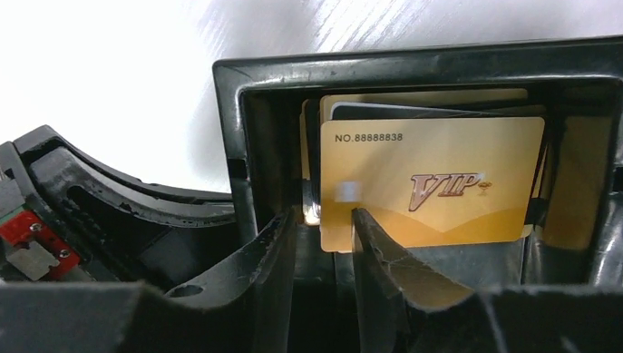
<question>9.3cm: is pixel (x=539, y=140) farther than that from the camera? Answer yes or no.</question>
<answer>yes</answer>
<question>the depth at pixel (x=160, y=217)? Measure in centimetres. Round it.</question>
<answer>about 13cm</answer>
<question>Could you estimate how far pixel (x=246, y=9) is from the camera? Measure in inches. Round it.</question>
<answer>about 7in</answer>
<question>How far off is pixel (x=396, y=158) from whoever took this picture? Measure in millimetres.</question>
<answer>about 134mm</answer>
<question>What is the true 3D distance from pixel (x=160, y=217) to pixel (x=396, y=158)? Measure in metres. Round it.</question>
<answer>about 0.08m</answer>
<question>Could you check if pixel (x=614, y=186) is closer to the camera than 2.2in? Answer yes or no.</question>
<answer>no</answer>
